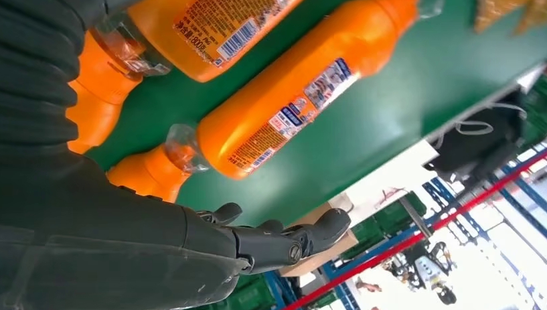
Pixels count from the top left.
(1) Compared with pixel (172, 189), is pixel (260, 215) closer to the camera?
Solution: nope
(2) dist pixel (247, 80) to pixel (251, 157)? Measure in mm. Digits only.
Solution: 91
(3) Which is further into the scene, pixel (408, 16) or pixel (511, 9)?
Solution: pixel (511, 9)
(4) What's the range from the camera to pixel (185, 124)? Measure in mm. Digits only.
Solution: 345
